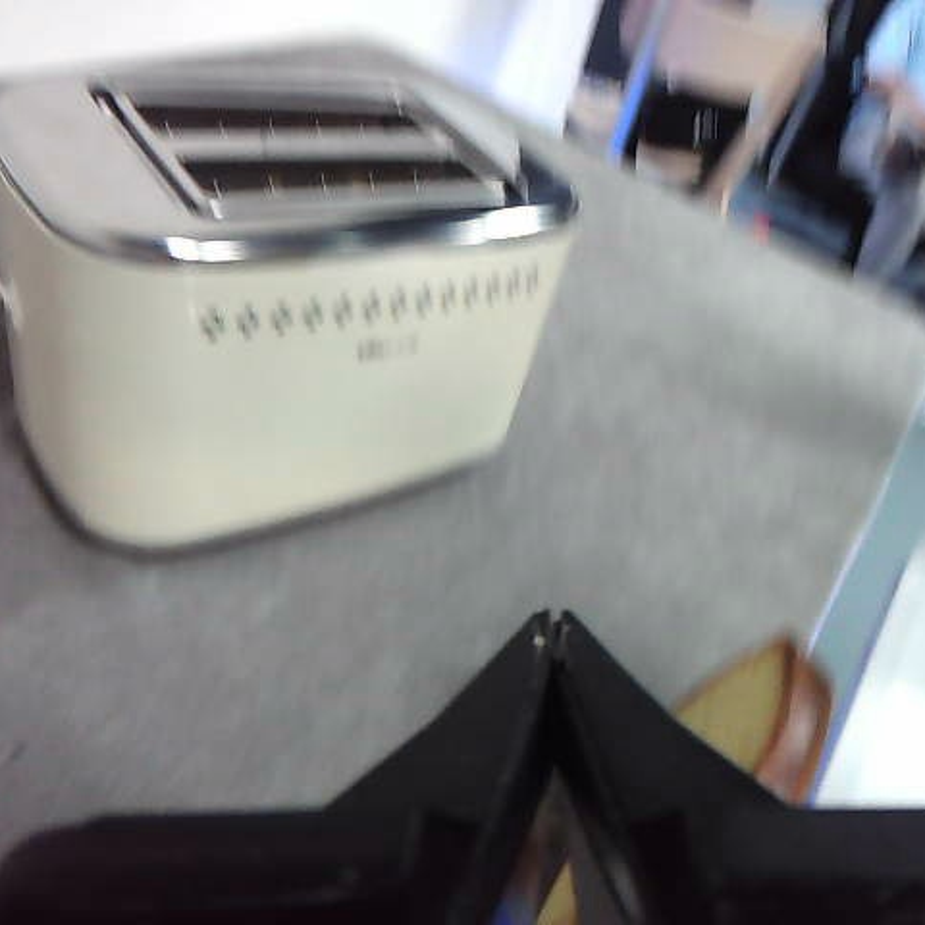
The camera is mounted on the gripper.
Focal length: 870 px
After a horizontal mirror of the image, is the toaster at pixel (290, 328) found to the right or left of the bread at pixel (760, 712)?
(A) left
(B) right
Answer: B
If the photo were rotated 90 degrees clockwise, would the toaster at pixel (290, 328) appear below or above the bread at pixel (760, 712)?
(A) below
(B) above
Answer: B
